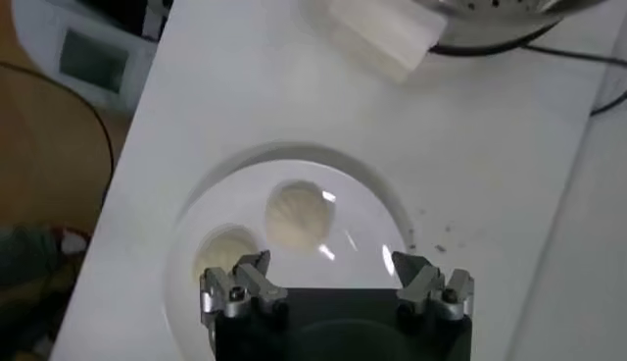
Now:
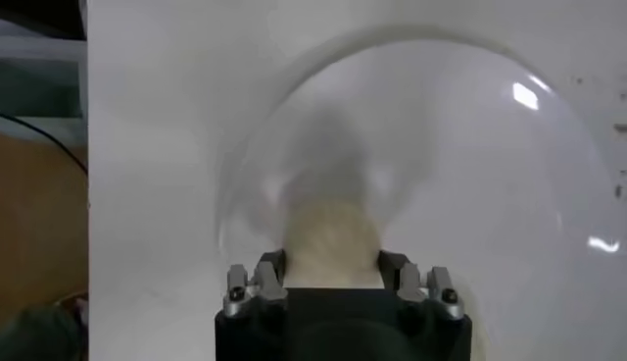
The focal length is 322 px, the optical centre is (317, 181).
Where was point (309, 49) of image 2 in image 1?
[263, 141]
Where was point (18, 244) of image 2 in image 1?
[31, 170]
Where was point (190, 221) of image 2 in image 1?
[163, 217]
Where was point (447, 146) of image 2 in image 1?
[326, 222]
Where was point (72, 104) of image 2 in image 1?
[114, 76]
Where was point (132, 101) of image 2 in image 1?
[153, 139]
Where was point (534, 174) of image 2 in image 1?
[375, 255]
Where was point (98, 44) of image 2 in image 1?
[145, 102]
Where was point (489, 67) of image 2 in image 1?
[360, 186]
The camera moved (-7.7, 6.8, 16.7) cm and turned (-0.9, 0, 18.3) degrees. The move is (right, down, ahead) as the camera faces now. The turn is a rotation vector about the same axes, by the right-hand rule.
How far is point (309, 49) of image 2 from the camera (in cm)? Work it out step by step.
Same point in image 1: (263, 141)
Lens distortion: small
With the camera's turn undone = (263, 141) rotated by (0.9, 0, -18.3) degrees = (252, 155)
Disparity in y = 155 - 49 = 106 px
Pixels from centre = 155 - 181 = -26 px
Depth = (focal length * move down - pixels from centre * move ahead) / disparity = (322 * 6.8 - (-26) * 16.7) / 106 = (2189.6 - (-434.2)) / 106 = 2623.8 / 106 = 24.8 cm
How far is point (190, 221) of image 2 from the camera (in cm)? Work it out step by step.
Same point in image 1: (163, 217)
Lens distortion: small
With the camera's turn undone = (163, 217) rotated by (0.9, 0, -18.3) degrees = (182, 258)
Disparity in y = 258 - 221 = 37 px
Pixels from centre = 258 - 181 = 77 px
Depth = (focal length * move down - pixels from centre * move ahead) / disparity = (322 * 6.8 - 77 * 16.7) / 37 = (2189.6 - 1285.9) / 37 = 903.7 / 37 = 24.4 cm
